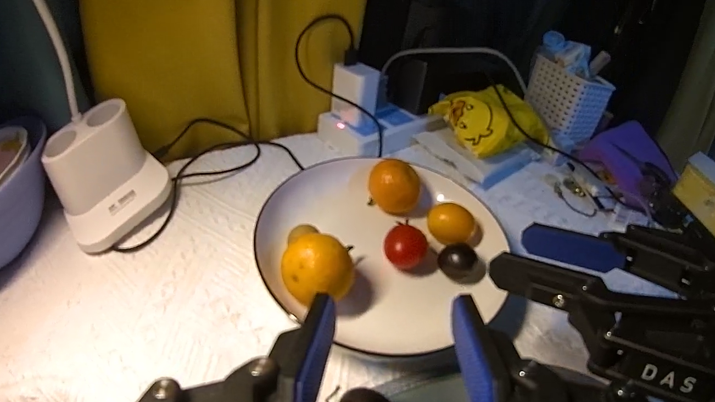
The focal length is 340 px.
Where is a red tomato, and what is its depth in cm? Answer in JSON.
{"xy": [406, 246], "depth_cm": 21.5}
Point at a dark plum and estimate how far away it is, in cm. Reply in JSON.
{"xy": [458, 261], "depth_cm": 22.2}
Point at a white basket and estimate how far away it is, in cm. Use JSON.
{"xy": [569, 96], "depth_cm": 37.7}
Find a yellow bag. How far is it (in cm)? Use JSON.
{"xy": [487, 124], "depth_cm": 32.4}
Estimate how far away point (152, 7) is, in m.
0.17
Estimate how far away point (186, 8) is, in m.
0.19
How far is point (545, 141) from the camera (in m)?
0.36
